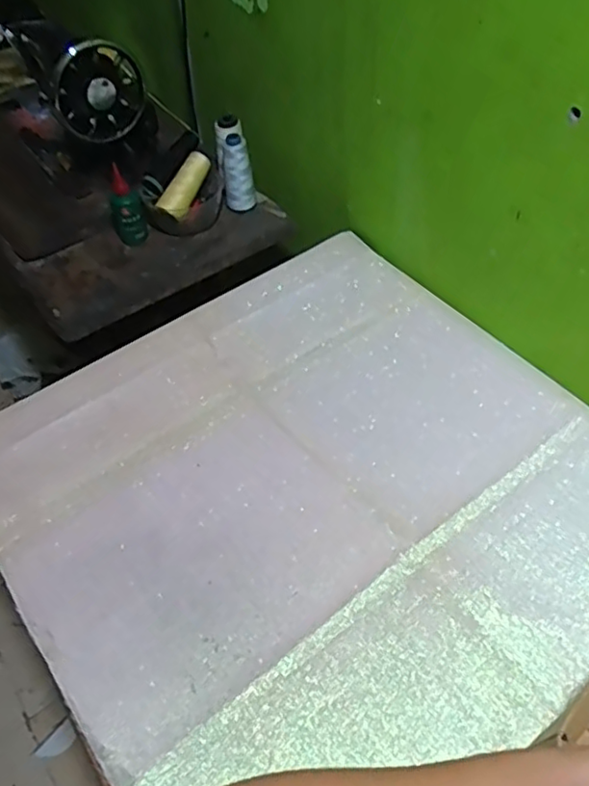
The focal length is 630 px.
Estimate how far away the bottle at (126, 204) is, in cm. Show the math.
Edges: (114, 162), (135, 246)
Real size ≈ 12.5 cm
Apparent size = √((135 - 114)² + (246 - 162)²) = 87 px
Distance from the camera = focal length × real size / apparent size = 630 × 12.5 / 87 = 90.5 cm
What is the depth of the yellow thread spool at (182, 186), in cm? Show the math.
Edges: (204, 154), (167, 214)
Real size ≈ 10.5 cm
Apparent size = √((204 - 167)² + (214 - 154)²) = 70 px
Distance from the camera = focal length × real size / apparent size = 630 × 10.5 / 70 = 94.5 cm
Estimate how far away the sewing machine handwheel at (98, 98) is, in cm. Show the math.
Edges: (98, 39), (98, 145)
Real size ≈ 15.1 cm
Apparent size = 145 - 39 = 106 px
Distance from the camera = focal length × real size / apparent size = 630 × 15.1 / 106 = 89.7 cm
